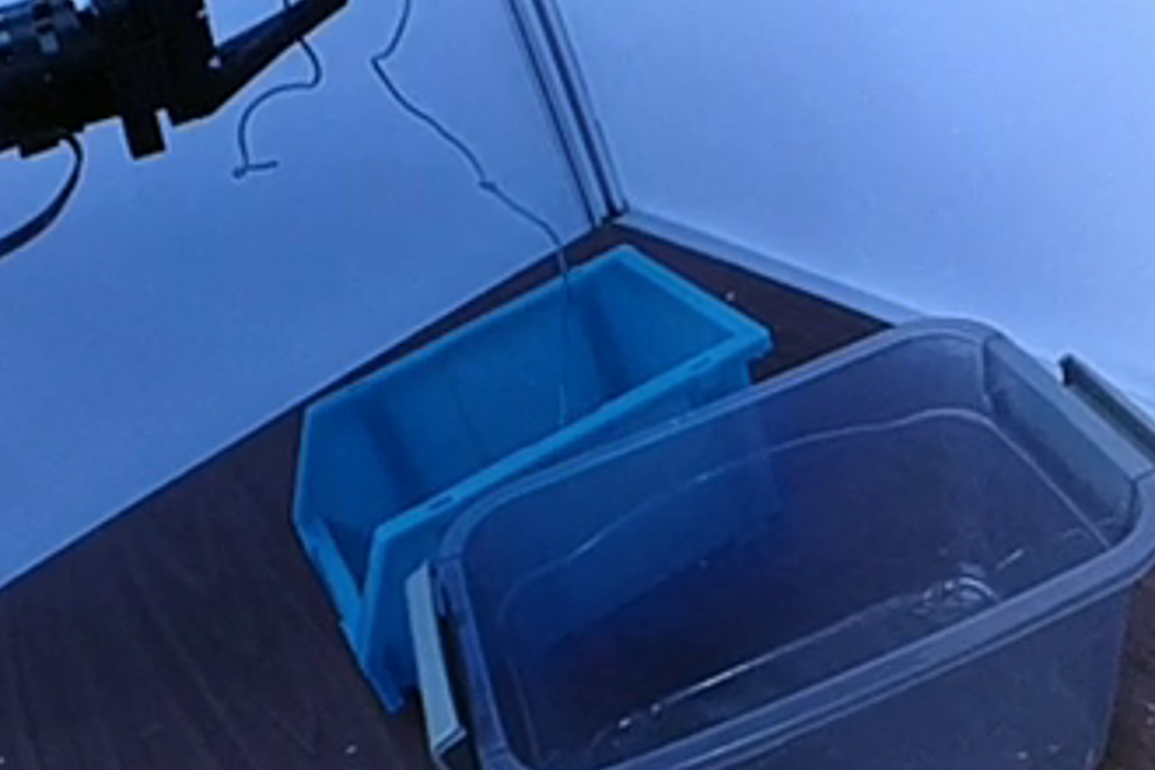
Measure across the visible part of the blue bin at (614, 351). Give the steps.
True size ~ 24.1 cm
Edges: (325, 582), (663, 271)
Apparent size = sqrt((663 - 325)**2 + (582 - 271)**2) = 459 px
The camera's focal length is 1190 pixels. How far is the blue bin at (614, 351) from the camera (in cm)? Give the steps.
Distance from the camera = focal length * true size / apparent size = 1190 * 24.1 / 459 = 62.5 cm
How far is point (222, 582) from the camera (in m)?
0.739
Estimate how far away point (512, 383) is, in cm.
66.8
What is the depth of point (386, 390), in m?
0.644
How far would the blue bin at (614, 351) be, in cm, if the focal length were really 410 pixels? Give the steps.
Distance from the camera = focal length * true size / apparent size = 410 * 24.1 / 459 = 21.5 cm
